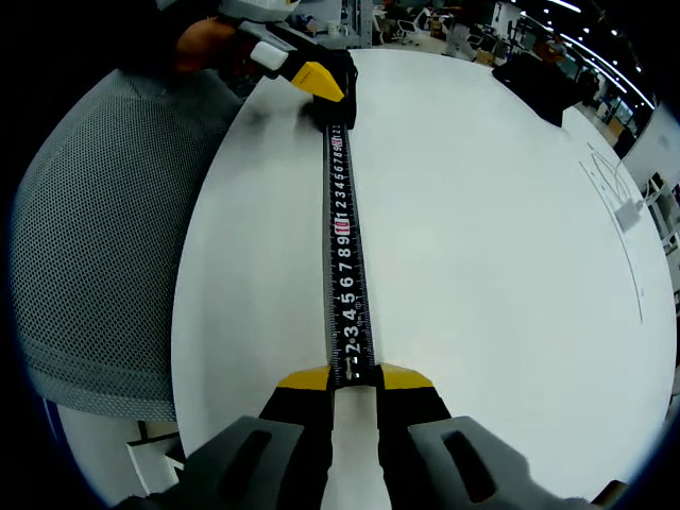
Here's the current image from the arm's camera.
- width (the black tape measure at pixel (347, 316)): 22 mm
